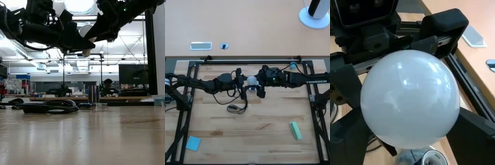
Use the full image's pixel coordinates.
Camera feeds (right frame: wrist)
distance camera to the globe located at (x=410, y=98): 2.8 inches
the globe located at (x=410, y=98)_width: 2.1 inches
